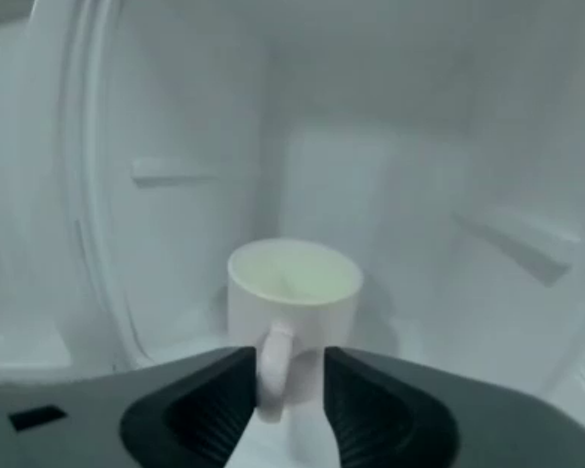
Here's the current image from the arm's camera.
Work out whether the spot at pixel [111, 366] or the spot at pixel [101, 171] is the more distant one.
The spot at pixel [111, 366]
Estimate depth: the spot at pixel [74, 237].
0.122 metres
How far would I have to move to get from the spot at pixel [101, 171] to the spot at pixel [236, 390] in a straight line?
0.157 metres
Can you tell if the spot at pixel [182, 396] is closer to the camera than the spot at pixel [236, 390]?
Yes
How far away from the viewer does the spot at pixel [95, 254] sit?
0.131 metres
From the camera, how far is the spot at pixel [173, 398]?
0.052 metres
Next, the distance between the spot at pixel [74, 237] and the spot at pixel [182, 396].
0.146 metres
